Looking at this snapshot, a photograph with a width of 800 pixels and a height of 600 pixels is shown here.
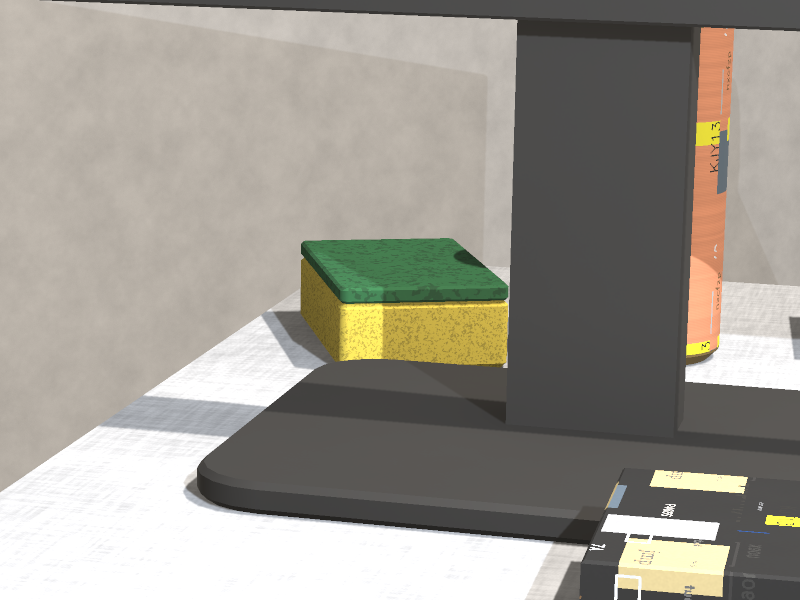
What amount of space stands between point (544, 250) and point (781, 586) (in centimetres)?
21.4

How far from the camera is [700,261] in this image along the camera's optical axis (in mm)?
894

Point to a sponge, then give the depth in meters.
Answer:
(404, 301), 0.881 meters

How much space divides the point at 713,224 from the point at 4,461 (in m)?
2.55

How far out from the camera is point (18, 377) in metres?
3.33

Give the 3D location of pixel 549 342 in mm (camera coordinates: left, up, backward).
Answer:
(-48, -14, -766)

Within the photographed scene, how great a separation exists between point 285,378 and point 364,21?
267.4cm

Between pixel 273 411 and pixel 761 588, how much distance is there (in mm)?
253

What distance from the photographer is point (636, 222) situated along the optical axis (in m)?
0.75

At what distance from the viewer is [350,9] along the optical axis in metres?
0.75

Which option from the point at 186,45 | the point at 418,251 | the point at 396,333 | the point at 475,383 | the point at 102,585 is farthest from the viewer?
the point at 186,45

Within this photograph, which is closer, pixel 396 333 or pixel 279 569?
pixel 279 569

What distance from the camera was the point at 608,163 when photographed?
750 mm

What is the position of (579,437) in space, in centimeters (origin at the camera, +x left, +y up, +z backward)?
(-5.8, -4.4, -76.0)

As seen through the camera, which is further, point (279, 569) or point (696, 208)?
point (696, 208)

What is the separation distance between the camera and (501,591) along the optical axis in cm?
64.1

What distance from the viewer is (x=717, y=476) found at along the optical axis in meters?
0.65

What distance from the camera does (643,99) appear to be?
74.3cm
